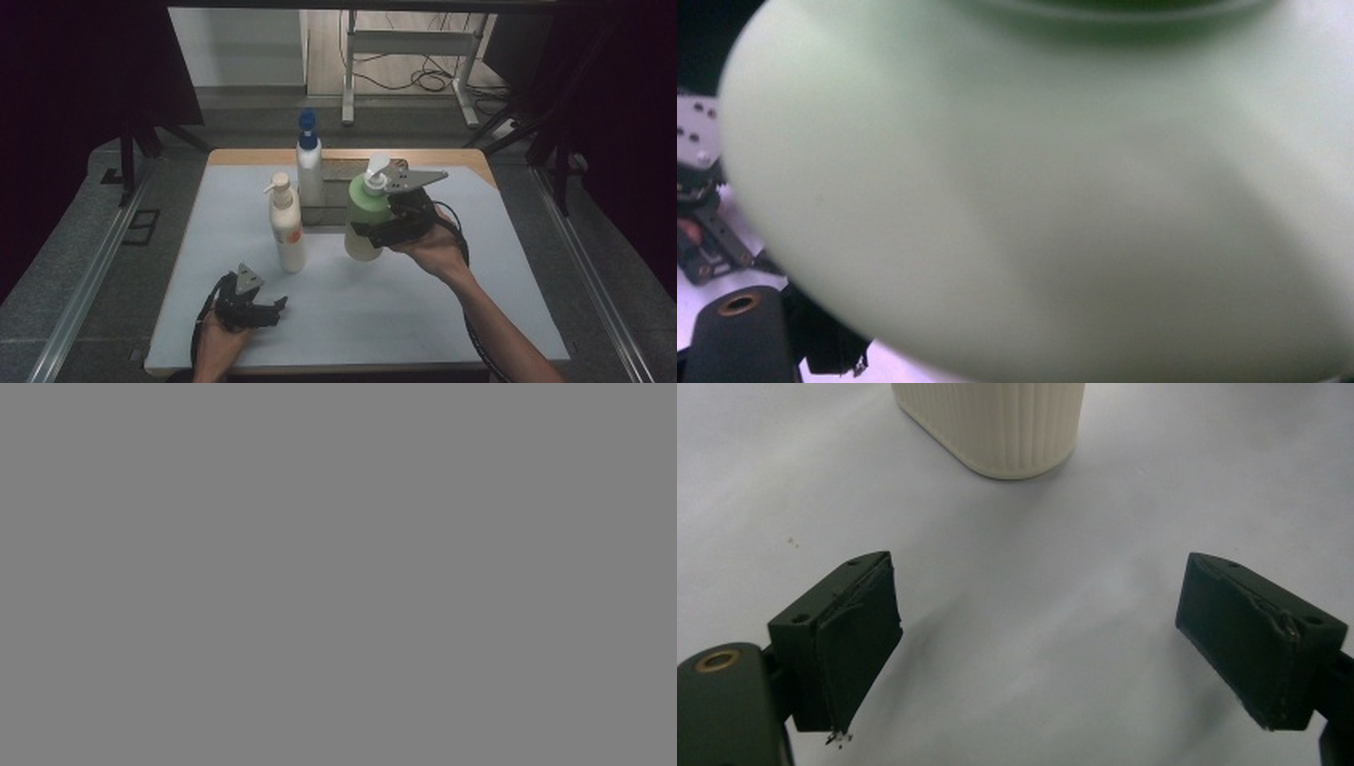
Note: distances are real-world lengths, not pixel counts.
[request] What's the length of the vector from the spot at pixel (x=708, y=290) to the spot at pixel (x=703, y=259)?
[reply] ~0.063 meters.
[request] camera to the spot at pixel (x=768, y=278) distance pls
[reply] ~0.263 meters.
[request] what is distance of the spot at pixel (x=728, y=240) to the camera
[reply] ~0.243 meters.
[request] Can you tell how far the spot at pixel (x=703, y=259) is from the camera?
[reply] ~0.235 meters.
